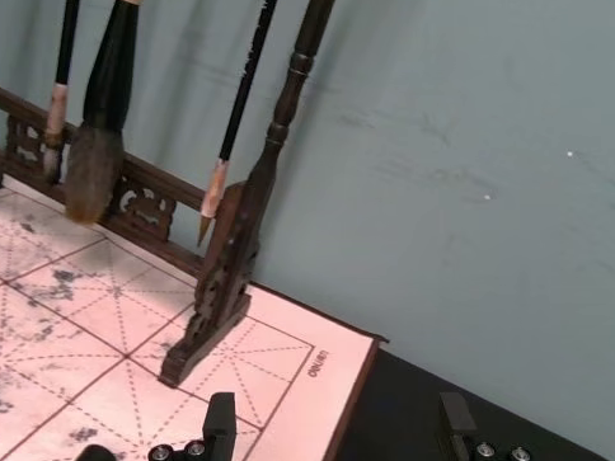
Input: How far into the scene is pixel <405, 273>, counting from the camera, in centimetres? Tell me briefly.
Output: The depth of pixel <405, 273> is 41.1cm.
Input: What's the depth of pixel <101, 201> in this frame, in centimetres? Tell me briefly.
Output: The range from the camera to pixel <101, 201> is 32.1cm.
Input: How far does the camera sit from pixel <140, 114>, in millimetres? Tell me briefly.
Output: From the lens, pixel <140, 114> is about 438mm away.
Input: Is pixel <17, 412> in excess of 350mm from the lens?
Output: no
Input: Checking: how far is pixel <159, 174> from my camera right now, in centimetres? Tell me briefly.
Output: Relative to the camera, pixel <159, 174> sits at a depth of 32.2cm.
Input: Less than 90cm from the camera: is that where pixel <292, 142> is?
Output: yes
